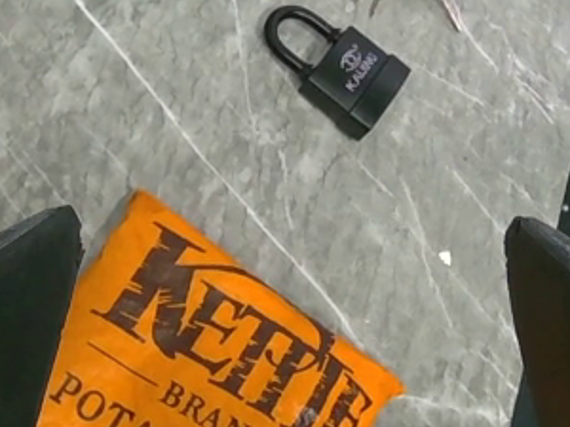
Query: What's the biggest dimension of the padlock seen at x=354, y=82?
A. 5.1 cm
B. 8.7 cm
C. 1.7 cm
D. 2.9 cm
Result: B
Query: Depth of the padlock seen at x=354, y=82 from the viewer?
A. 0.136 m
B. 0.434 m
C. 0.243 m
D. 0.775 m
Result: B
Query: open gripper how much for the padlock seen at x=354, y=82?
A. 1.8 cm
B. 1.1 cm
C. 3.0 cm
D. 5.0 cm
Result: D
